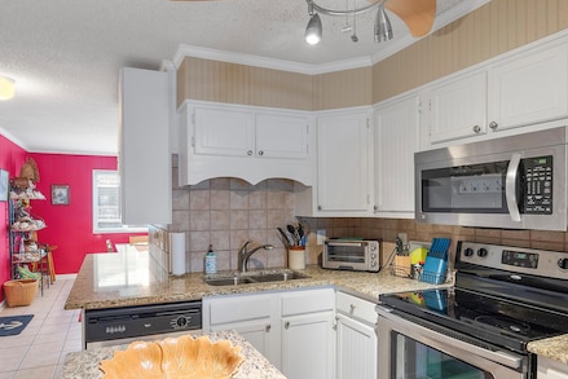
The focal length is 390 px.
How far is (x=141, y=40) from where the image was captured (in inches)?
95.3

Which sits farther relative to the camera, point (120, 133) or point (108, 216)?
point (108, 216)

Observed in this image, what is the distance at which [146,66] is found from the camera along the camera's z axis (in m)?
2.86

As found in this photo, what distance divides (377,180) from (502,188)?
0.93 meters

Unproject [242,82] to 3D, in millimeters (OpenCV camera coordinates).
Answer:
(-290, -728, 2696)

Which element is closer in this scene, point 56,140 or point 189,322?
point 189,322

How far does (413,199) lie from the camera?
2387 millimetres

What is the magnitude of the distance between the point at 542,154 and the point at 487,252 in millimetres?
671

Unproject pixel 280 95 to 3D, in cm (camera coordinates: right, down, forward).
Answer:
(-4, -66, 280)

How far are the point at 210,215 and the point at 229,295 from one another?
2.51 feet

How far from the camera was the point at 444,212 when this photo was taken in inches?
82.6

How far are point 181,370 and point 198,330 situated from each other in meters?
1.13

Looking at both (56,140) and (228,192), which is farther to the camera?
(56,140)

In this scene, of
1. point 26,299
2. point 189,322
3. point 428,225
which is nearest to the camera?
point 189,322

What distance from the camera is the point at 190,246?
272 cm

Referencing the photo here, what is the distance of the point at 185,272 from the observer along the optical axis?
265 centimetres

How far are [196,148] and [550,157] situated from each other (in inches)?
72.9

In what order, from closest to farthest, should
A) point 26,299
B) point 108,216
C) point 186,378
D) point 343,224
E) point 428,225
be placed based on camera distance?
point 186,378, point 428,225, point 343,224, point 26,299, point 108,216

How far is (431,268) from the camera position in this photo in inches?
93.7

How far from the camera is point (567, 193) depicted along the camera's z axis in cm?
158

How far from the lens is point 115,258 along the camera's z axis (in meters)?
3.67

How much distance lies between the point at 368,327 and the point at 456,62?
4.97 ft

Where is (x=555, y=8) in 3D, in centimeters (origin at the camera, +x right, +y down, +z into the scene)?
(113, -75, 175)
